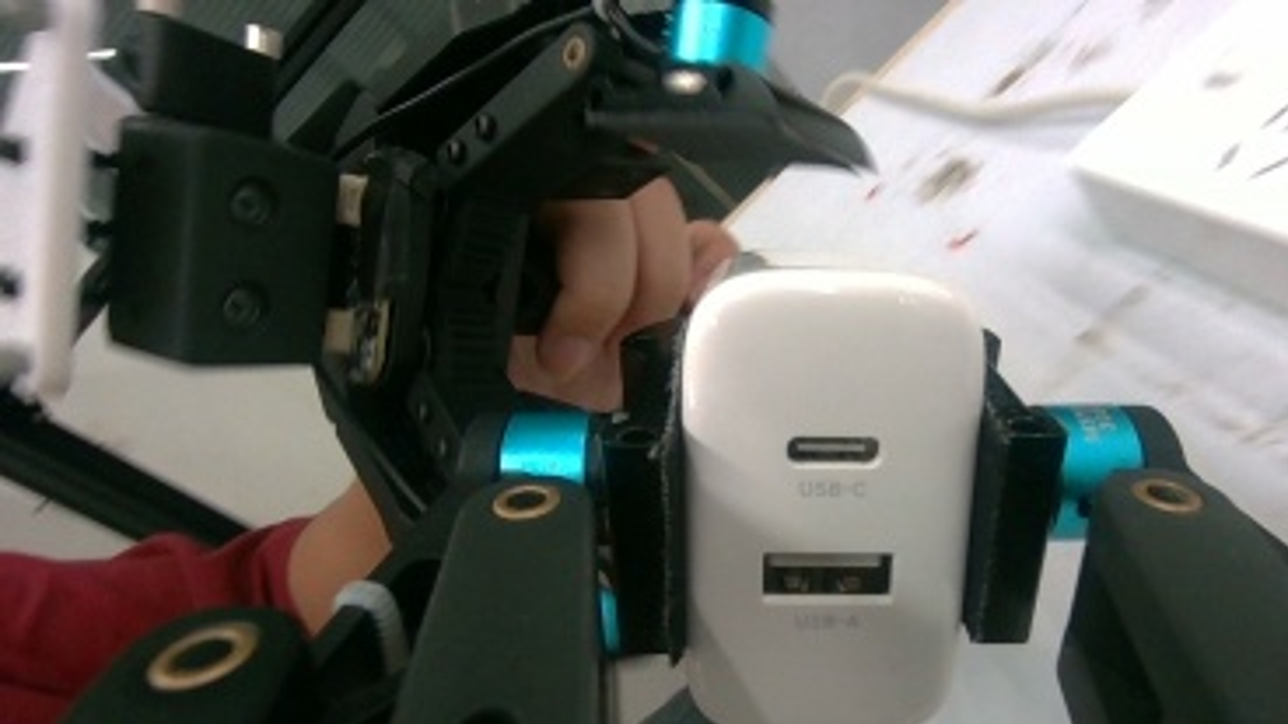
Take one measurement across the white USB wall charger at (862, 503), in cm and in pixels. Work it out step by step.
Actual size ≈ 3.4 cm
Opposite edges: (687, 503), (971, 503)
Size in pixels = 971 − 687 = 284 px
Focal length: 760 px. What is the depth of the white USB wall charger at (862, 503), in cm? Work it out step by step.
Distance = focal length × actual size / size in pixels = 760 × 3.4 / 284 = 9.1 cm
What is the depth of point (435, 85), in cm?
15.4
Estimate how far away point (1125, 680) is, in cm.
7.1
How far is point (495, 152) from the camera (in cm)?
13.8
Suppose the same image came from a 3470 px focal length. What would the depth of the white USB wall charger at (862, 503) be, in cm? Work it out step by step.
Distance = focal length × actual size / size in pixels = 3470 × 3.4 / 284 = 41.5 cm
